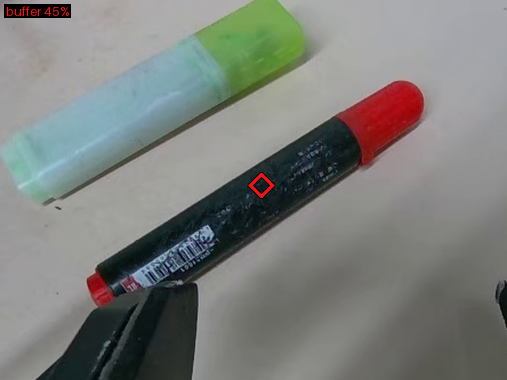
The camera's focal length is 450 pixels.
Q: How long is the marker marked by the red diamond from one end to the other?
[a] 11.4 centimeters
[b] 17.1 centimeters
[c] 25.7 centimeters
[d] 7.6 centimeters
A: [a] 11.4 centimeters
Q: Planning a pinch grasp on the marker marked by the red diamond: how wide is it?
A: 1.7 centimeters
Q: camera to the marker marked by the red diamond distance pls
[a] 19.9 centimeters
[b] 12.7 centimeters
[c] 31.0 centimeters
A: [b] 12.7 centimeters
